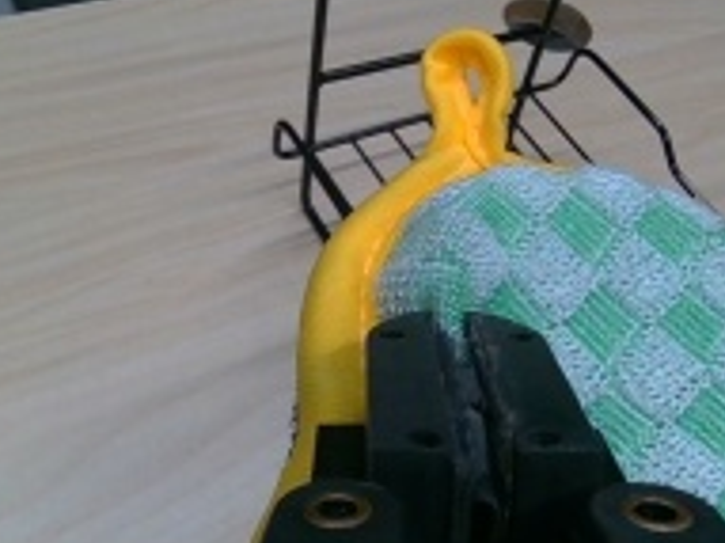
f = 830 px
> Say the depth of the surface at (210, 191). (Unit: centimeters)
35.2 centimeters
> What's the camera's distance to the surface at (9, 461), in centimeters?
26.6 centimeters
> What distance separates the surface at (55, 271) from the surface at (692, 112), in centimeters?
31.7 centimeters
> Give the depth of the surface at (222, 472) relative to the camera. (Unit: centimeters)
27.2 centimeters
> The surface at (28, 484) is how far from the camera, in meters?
0.262 meters
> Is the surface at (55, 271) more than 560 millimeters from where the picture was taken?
No
